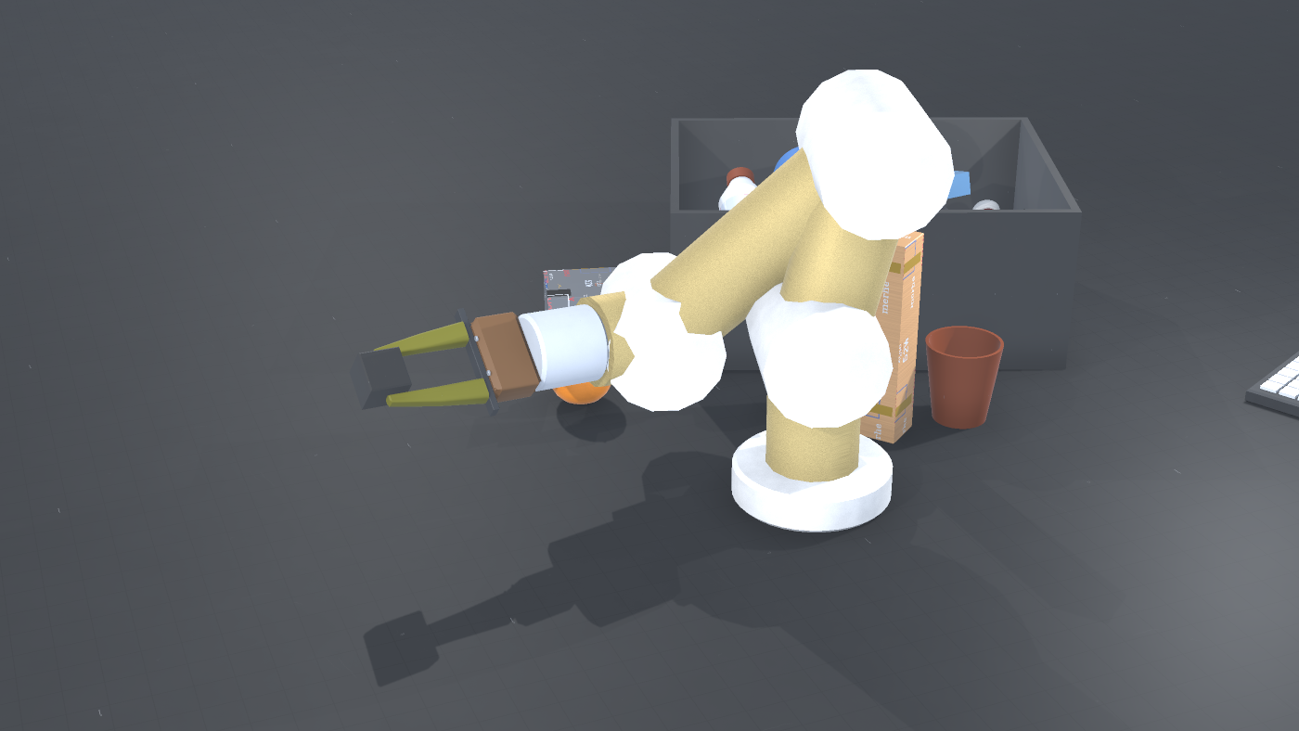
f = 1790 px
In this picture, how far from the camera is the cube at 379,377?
1.49 meters.
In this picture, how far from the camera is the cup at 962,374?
1.67 meters.
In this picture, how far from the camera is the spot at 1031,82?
2.72 meters.
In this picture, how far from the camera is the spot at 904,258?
1.59 meters.
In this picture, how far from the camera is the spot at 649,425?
1.71 meters.
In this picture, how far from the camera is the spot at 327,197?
2.28 meters.
